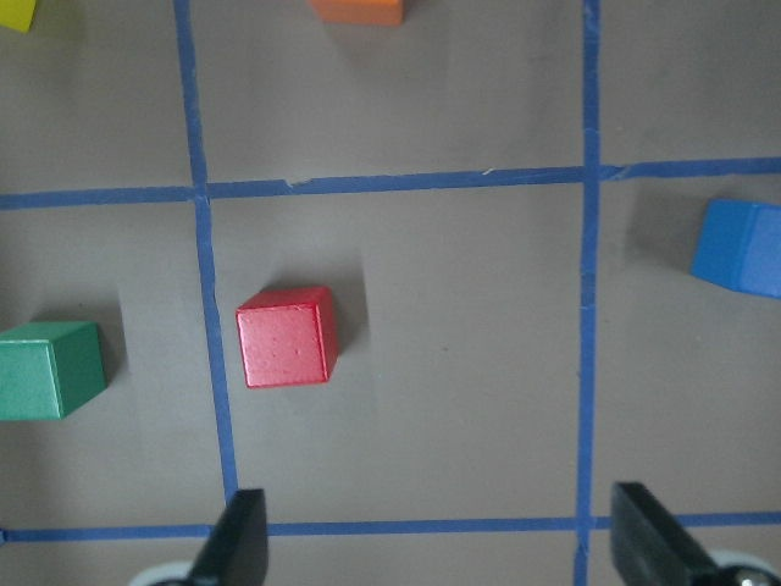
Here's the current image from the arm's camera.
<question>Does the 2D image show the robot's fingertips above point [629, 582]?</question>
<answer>Yes.</answer>
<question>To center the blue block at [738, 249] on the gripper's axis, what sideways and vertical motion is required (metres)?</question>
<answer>You'd move 0.178 m to the right and 0.064 m up.</answer>
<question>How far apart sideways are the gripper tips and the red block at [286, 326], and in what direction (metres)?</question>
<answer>Should be 0.074 m to the left.</answer>
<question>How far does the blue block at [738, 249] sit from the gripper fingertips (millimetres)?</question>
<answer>I'd put it at 249 mm.</answer>
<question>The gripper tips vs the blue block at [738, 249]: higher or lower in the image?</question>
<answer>The gripper tips are lower in the image.</answer>
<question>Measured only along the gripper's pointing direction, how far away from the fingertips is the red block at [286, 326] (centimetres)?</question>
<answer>16.8 cm forward.</answer>
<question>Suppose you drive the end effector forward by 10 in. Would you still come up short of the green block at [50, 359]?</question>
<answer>no</answer>
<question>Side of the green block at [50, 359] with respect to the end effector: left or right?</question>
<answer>Left, no doubt.</answer>
